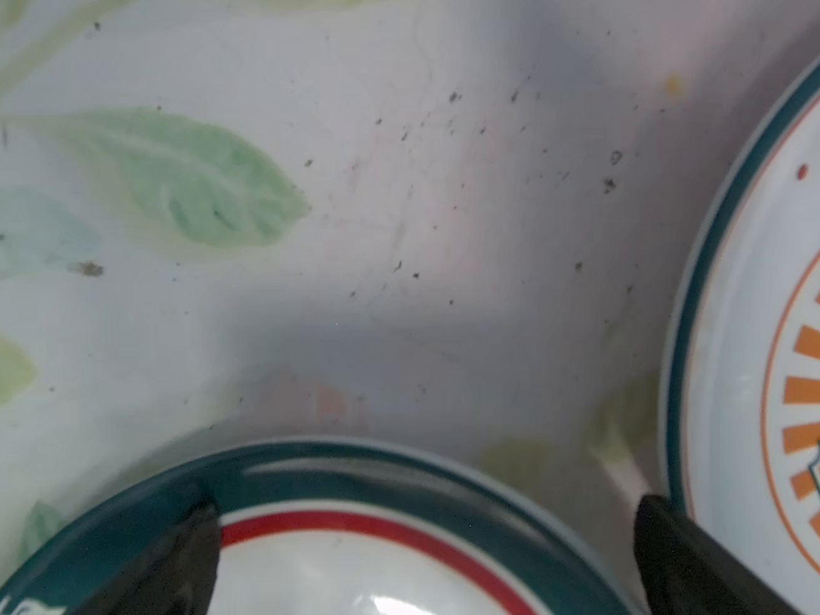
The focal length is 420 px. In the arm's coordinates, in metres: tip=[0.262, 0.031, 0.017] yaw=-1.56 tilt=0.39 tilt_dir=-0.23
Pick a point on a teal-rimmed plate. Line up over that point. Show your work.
Teal-rimmed plate: pixel (359, 576)
Going straight down, the gripper lands at: (418, 501)
Gap right in the picture ≈ -0.014 m
Gap up in the picture ≈ -0.020 m
Picture right, in the arm's axes = (cos(yaw), sin(yaw)) = (cos(-1.56), sin(-1.56)) = (0.011, -1.000)
Picture up, in the arm's axes = (-sin(yaw), cos(yaw)) = (1.000, 0.011)
Move = gap right · picture right + gap up · picture up = -0.014 · (0.011, -1.000) + (-0.020) · (1.000, 0.011) = (-0.020, 0.014) m
Target = tip + move = (0.262, 0.031) + (-0.020, 0.014) = (0.242, 0.045) m
Length of the move = √((-0.020)² + 0.014²) = 0.024 m
Lined up already (within 0.02 m)? 0.024 ≥ 0.02, so no
